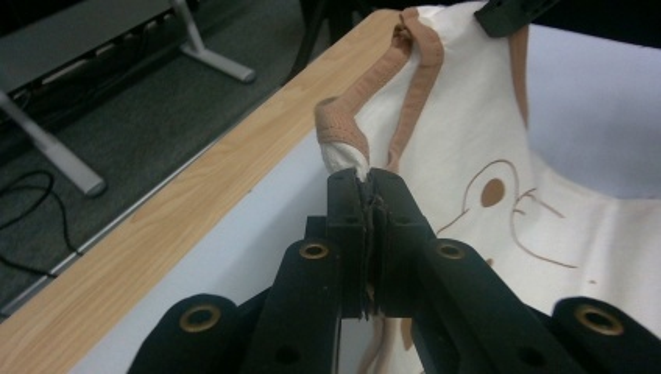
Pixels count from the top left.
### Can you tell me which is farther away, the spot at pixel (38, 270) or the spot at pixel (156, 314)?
the spot at pixel (38, 270)

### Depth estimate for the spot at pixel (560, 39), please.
41.2 centimetres

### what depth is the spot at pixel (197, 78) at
157.8 centimetres

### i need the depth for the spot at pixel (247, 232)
28.3 centimetres

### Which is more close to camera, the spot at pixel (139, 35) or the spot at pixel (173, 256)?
the spot at pixel (173, 256)

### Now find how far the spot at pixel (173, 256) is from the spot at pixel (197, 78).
148.0 centimetres

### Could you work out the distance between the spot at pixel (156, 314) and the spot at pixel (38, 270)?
109.8 centimetres

